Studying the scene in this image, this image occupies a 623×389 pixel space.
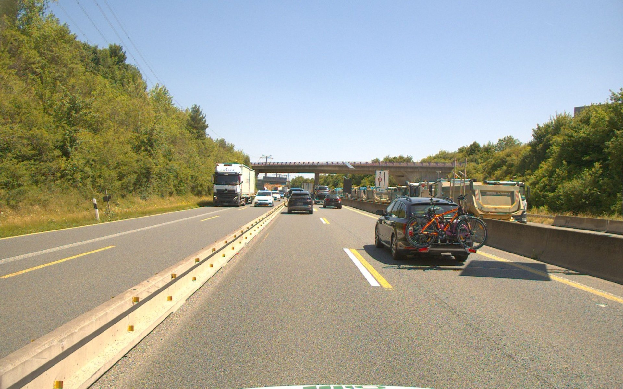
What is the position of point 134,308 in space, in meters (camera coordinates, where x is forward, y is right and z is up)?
(5.06, -1.76, -1.08)

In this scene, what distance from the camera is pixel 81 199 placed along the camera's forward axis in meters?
29.7

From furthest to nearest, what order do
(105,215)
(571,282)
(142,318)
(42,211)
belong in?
(105,215), (42,211), (571,282), (142,318)

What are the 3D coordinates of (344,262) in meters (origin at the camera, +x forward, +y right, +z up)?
(11.73, 0.61, -1.52)

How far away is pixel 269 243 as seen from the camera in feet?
51.5

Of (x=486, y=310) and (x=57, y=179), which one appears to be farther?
(x=57, y=179)

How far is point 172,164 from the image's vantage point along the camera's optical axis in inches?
1963

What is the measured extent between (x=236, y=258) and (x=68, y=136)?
21.2 m

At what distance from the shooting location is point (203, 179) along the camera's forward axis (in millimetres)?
65591

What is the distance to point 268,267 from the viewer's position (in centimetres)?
1069

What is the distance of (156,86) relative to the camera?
73913 millimetres

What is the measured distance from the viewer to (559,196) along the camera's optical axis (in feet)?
187

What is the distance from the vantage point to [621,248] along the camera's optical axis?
10195mm

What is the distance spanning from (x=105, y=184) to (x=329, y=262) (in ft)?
83.5

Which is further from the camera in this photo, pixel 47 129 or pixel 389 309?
pixel 47 129

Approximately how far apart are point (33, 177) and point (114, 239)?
840 cm

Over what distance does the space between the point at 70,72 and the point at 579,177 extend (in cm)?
4961

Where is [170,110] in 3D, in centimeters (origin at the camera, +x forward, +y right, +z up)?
(7376, -2052, 1093)

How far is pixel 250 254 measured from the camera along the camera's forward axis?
12893 mm

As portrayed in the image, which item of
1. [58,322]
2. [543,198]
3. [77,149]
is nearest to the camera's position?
[58,322]

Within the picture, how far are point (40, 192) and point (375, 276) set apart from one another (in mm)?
21664

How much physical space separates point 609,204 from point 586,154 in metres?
10.9

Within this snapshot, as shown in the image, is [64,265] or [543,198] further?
[543,198]
